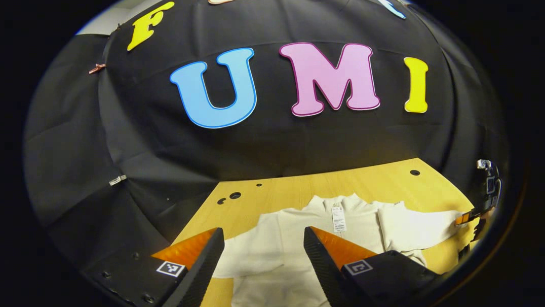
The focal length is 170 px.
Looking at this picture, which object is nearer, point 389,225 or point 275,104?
point 389,225

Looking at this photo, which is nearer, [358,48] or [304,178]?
[358,48]

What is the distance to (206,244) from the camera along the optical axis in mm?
100

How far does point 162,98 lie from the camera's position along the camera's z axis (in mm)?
546

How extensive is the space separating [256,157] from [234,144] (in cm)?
11.7

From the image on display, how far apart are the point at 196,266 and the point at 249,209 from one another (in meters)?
0.550

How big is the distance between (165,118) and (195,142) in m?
0.196

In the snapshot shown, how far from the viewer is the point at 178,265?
0.207 ft

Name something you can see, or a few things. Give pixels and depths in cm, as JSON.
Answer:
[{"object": "white garment", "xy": [289, 235], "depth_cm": 42.4}, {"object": "table", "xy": [295, 187], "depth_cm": 69.8}]

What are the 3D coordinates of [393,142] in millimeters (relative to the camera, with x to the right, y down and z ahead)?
(572, -61, 609)

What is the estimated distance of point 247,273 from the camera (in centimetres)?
29.7

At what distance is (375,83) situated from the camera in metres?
0.483

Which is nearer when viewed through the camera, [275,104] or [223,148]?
[275,104]

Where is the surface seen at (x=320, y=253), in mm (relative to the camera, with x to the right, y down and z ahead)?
(36, 81, 92)

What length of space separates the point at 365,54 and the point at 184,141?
2.881 feet

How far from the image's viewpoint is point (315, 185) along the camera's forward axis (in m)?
0.679

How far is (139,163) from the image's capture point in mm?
620

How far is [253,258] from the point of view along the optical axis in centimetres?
34.9
